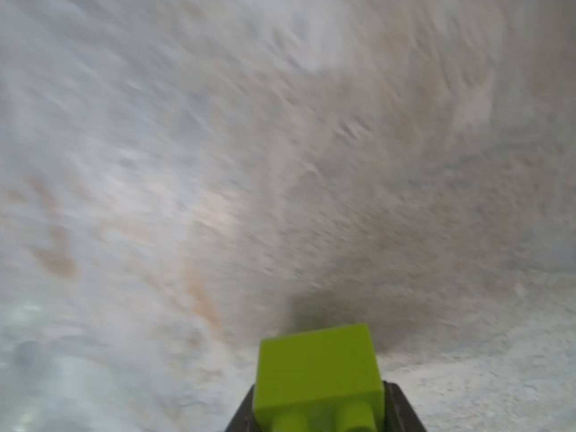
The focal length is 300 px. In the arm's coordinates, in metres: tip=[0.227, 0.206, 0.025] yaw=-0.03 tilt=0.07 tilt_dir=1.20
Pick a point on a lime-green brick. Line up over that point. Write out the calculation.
Lime-green brick: at (321, 371)
Spot straight below the gripper: (324, 395)
Gap right in the image ≈ -0.002 m
Gap up in the image ≈ 0.021 m
Image right, in the arm's axes = (cos(yaw), sin(yaw)) = (cos(-0.03), sin(-0.03)) = (1.000, -0.030)
Image up, in the arm's axes = (-sin(yaw), cos(yaw)) = (0.030, 1.000)
Move = gap right · image right + gap up · image up = -0.002 · (1.000, -0.030) + 0.021 · (0.030, 1.000) = (-0.001, 0.021) m
Target = tip + move = (0.227, 0.206) + (-0.001, 0.021) = (0.226, 0.227) m
Length of the move = √((-0.001)² + 0.021²) = 0.021 m
Already lined up (within 0.02 m)? 0.021 ≥ 0.02, so no
